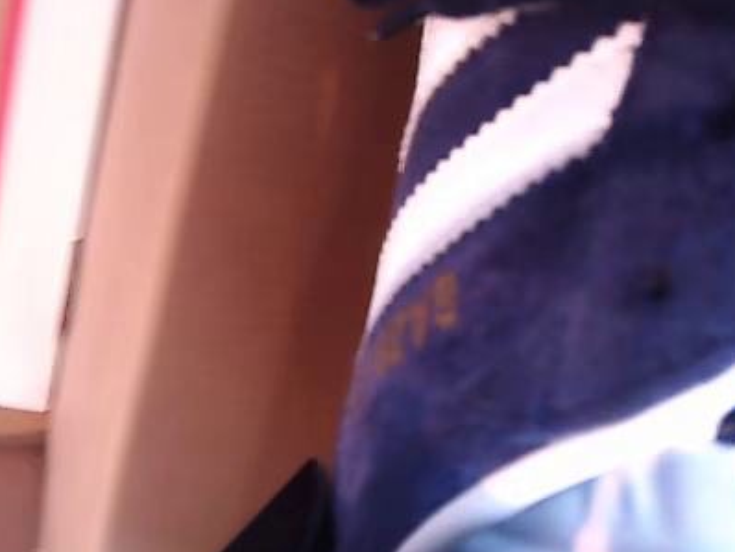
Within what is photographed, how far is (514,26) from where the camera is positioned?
0.091 m

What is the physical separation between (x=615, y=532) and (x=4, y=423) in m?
0.345

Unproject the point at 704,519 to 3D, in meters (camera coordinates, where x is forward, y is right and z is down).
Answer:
(0.081, 0.032, 0.023)

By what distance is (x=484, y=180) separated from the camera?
0.091 metres

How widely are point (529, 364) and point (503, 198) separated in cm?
1.8

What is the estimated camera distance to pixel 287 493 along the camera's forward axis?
0.115 meters

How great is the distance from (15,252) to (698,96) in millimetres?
328

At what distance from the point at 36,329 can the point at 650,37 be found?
330 mm

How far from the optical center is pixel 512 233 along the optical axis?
0.087m

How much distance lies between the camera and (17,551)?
1.007 feet

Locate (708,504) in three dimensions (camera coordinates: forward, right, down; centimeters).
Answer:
(8.1, 3.2, 2.2)

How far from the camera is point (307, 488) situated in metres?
0.116

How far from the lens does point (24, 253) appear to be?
1.161 ft

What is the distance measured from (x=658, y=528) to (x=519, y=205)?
34 millimetres

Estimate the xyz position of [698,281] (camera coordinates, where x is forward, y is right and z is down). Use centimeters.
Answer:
(7.6, 2.9, 0.1)

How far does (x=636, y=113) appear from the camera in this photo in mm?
82

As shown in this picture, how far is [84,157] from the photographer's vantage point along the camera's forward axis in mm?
349
